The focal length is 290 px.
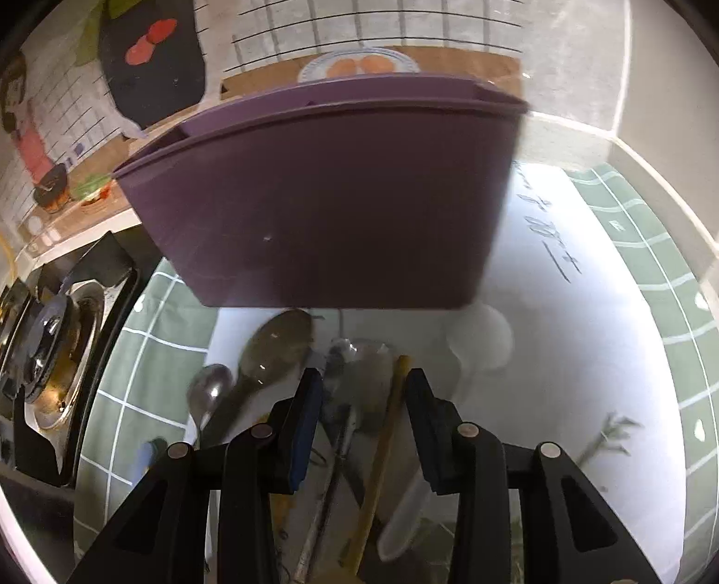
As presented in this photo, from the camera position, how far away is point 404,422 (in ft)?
0.377

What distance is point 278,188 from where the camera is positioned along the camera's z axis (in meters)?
0.099

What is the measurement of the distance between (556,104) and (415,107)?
27.9 cm

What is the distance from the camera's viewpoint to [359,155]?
0.284ft

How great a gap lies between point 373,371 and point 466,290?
62 millimetres

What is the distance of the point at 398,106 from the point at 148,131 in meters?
0.365

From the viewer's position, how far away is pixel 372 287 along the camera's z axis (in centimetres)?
14.0

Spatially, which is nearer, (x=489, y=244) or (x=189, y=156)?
(x=189, y=156)

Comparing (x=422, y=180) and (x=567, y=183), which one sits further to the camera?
(x=567, y=183)

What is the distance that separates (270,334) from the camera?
150mm

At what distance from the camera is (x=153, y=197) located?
102 mm

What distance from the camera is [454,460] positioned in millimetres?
66

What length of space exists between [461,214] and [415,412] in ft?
0.246

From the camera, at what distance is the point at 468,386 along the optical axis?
4.75 inches

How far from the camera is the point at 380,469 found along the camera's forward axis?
0.103 metres

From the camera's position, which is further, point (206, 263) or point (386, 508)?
point (206, 263)

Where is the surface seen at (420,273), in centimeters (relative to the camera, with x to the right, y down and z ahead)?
(2.8, -0.9, 12.9)

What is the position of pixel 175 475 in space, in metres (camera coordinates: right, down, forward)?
(-0.050, 0.048, 0.053)

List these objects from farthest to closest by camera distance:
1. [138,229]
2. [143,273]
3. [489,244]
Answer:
[138,229], [143,273], [489,244]

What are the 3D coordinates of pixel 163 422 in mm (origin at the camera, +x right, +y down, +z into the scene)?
(-112, 73, 121)

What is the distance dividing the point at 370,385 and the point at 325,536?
0.243 feet

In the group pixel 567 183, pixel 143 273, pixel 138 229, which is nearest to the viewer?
pixel 143 273

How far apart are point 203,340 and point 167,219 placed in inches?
3.03
